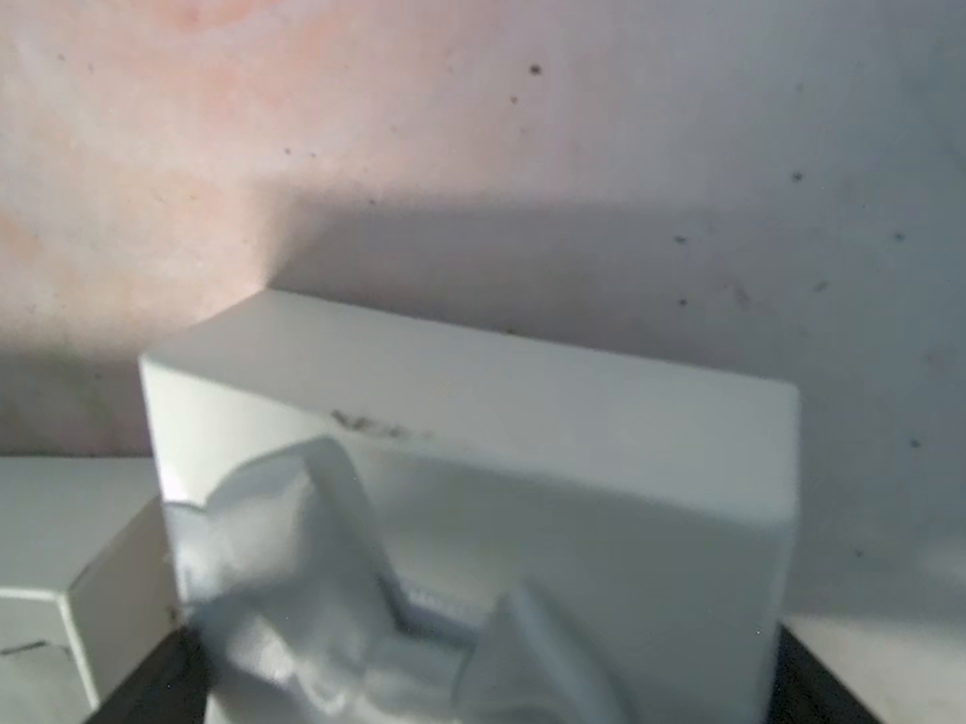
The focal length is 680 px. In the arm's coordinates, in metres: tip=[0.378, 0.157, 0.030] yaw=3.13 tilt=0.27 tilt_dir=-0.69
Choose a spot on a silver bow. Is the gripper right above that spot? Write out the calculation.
Silver bow: at (437, 717)
Spot straight below the gripper: (461, 652)
Error right in the image: about 0.001 m
Error up in the image: about 0.009 m (measured parallel to the ground, though from here the point appears below the landing spot)
Image right, in the arm's axes = (cos(yaw), sin(yaw)) = (cos(3.13), sin(3.13)) = (-1.000, 0.012)
Image up, in the arm's axes = (-sin(yaw), cos(yaw)) = (-0.012, -1.000)
Move = error right * image right + error up * image up = 0.001 * (-1.000, 0.012) + 0.009 * (-0.012, -1.000) = (-0.001, -0.009) m
New position = tip + move = (0.378, 0.157) + (-0.001, -0.009) = (0.377, 0.148) m
Distance to move = sqrt((-0.001)^2 + (-0.009)^2) = 0.009 m
Lined up (within 0.02 m)? 0.009 < 0.02, so yes
